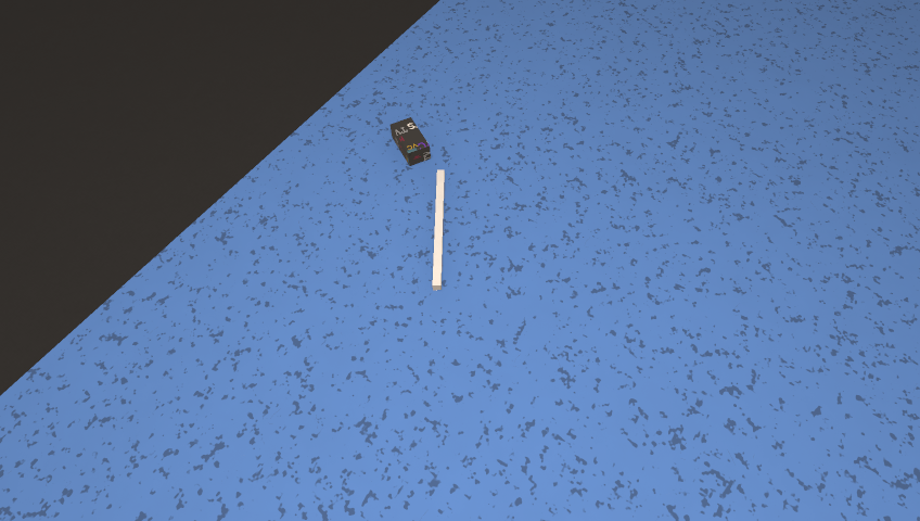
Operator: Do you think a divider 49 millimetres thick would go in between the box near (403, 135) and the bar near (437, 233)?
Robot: No.
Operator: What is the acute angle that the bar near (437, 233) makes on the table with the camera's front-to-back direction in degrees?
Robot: 2
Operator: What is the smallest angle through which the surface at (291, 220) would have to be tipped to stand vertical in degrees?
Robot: 90
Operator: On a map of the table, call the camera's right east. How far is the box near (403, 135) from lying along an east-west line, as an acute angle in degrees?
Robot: 64
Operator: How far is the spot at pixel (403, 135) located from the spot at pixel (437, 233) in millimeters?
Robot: 145
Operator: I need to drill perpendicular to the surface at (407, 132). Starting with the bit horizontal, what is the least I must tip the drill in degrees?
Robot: 90
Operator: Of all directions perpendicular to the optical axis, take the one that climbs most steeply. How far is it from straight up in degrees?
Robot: 56
